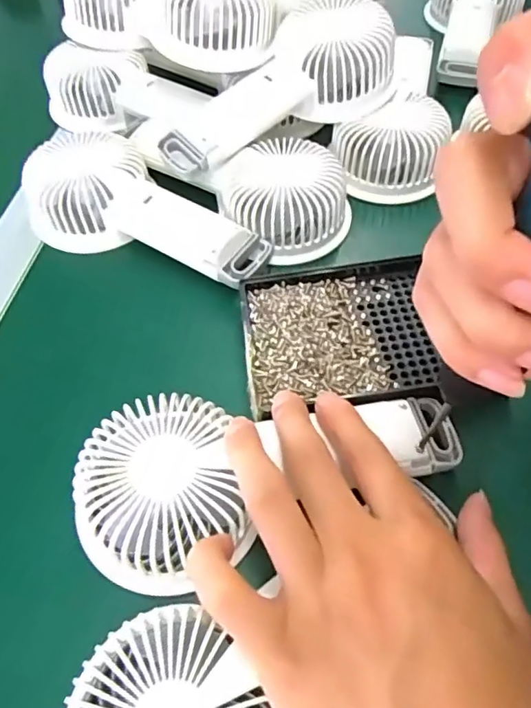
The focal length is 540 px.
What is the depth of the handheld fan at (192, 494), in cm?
25.4
